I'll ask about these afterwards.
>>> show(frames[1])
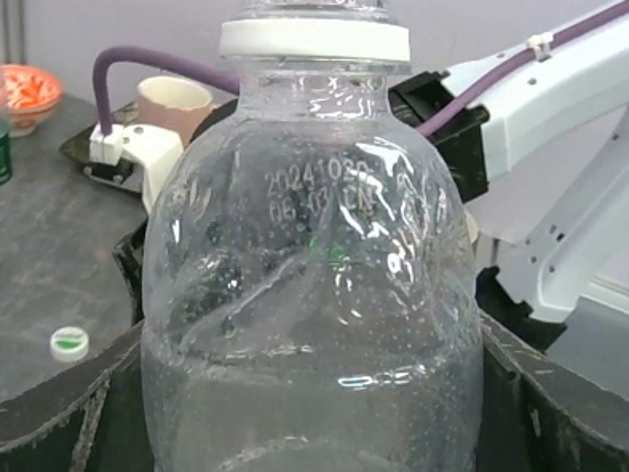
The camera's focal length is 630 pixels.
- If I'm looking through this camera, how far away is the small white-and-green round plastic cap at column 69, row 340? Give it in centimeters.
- 55.7 cm.
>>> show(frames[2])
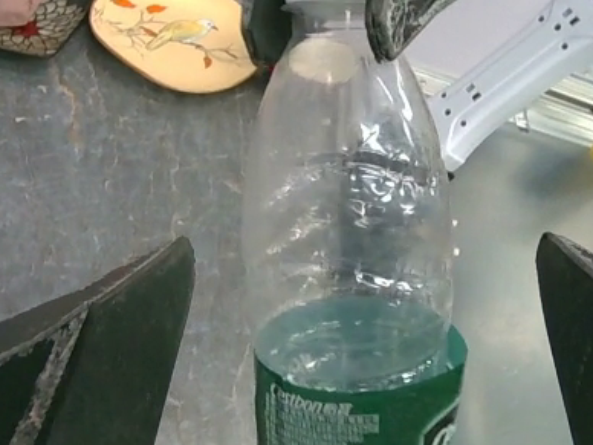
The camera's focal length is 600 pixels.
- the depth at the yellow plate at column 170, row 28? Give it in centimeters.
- 73.4 cm.
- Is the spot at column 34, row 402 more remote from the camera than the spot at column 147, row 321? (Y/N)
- N.
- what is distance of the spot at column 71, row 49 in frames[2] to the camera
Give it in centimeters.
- 67.8 cm.
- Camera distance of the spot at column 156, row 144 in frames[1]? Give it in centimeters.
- 38.8 cm.
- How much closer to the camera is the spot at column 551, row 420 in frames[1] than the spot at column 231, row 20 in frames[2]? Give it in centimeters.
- 68.1 cm.
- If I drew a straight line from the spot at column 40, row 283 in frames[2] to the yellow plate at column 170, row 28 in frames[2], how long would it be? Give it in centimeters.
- 35.7 cm.
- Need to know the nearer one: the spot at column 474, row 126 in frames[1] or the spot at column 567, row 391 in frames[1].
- The spot at column 567, row 391 in frames[1].
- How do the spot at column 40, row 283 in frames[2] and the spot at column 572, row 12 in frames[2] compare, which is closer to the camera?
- The spot at column 572, row 12 in frames[2].
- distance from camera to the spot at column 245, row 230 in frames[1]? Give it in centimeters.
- 9.0 cm.
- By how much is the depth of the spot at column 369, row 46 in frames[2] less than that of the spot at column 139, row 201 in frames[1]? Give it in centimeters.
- 60.9 cm.
